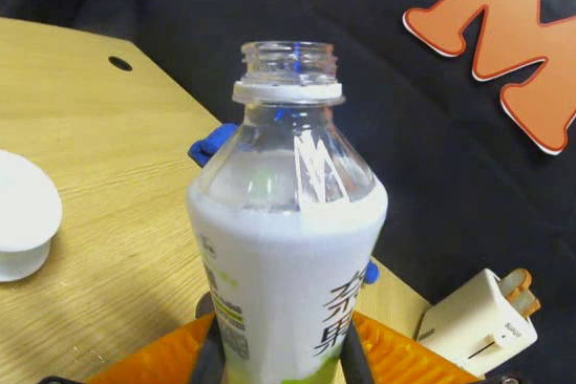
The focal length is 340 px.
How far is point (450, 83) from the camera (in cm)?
44.5
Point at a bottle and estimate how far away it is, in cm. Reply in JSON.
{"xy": [288, 198], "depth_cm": 7.2}
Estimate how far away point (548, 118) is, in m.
0.386
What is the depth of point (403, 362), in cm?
8.5
